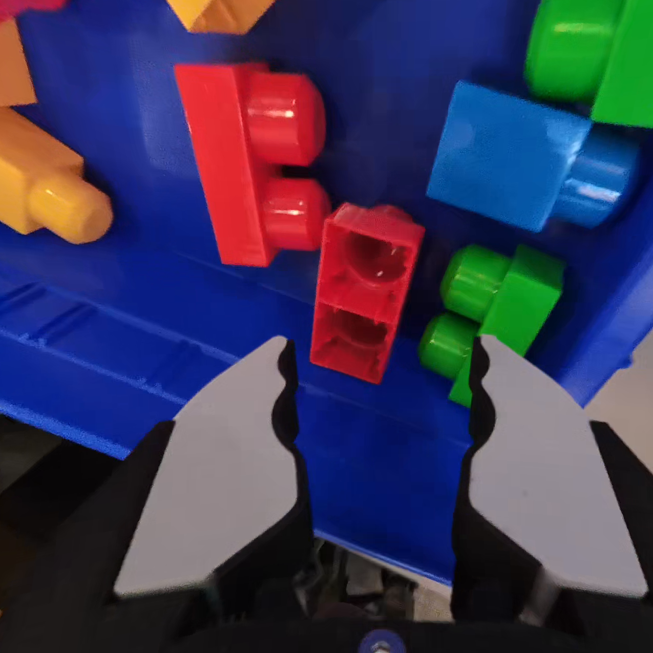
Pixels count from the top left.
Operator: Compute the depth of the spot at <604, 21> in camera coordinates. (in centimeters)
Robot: 9.7 cm
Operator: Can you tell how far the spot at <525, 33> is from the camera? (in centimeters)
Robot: 12.6 cm
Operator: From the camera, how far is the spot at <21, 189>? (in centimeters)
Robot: 19.5 cm
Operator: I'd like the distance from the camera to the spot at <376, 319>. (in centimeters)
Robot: 15.1 cm
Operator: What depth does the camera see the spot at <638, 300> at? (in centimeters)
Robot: 10.5 cm
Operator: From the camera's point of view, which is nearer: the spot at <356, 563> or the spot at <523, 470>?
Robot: the spot at <523, 470>
